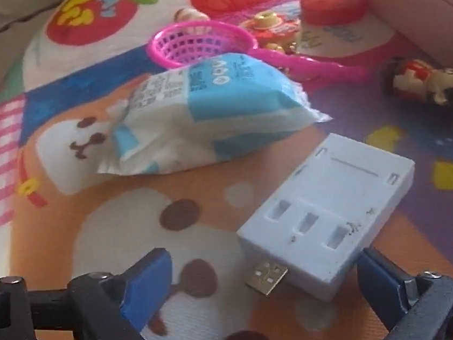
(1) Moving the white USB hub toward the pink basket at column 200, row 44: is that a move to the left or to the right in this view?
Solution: left
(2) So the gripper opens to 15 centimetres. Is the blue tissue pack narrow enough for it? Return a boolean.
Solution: true
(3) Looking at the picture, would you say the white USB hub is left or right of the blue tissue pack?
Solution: right
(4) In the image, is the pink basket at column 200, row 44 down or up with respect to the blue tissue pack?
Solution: up
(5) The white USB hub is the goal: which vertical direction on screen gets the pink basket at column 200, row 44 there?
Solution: down
